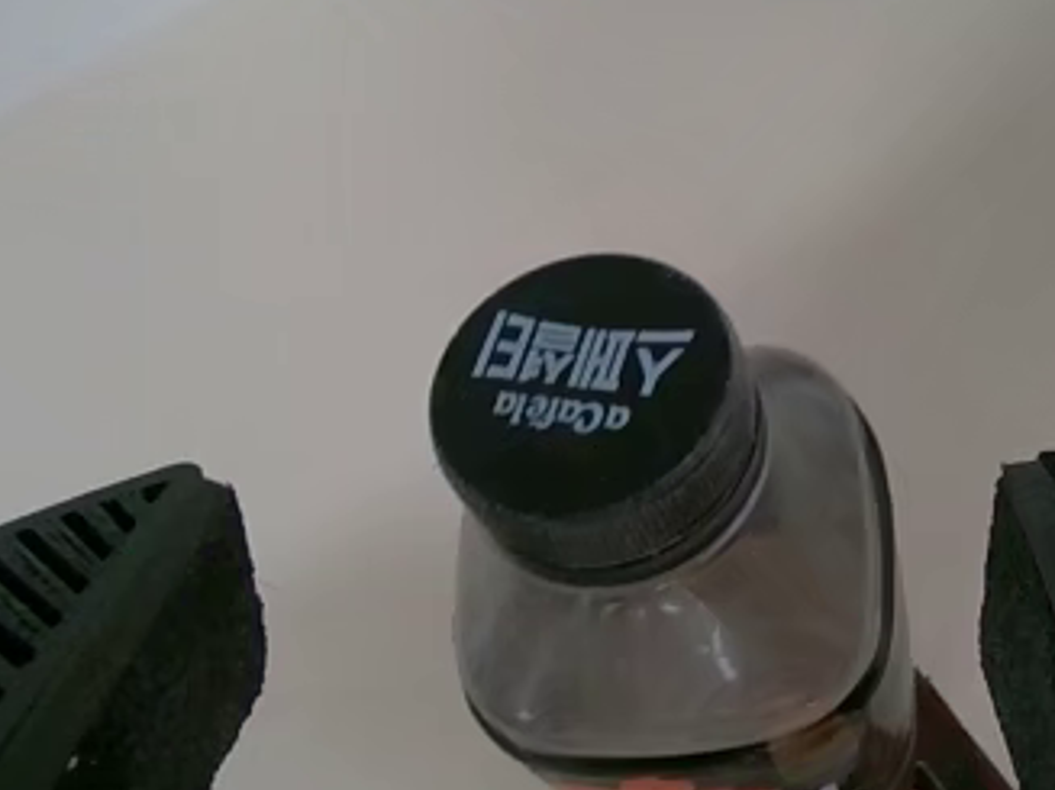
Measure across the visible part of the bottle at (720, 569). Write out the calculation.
Physical span ≈ 6.4 cm
Opposite edges: (455, 598), (895, 551)
Span in the image = √((895 - 455)² + (598 - 551)²) = 443 px
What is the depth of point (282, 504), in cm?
35.6
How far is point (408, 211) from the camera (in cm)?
40.6
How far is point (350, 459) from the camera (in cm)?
35.9
